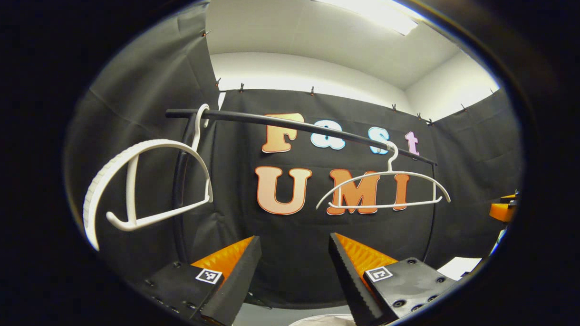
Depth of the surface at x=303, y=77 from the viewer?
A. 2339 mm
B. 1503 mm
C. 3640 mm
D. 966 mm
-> B. 1503 mm
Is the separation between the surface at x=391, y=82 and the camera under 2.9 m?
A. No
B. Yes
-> B. Yes
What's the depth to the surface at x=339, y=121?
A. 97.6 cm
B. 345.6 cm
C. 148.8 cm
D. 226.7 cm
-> A. 97.6 cm
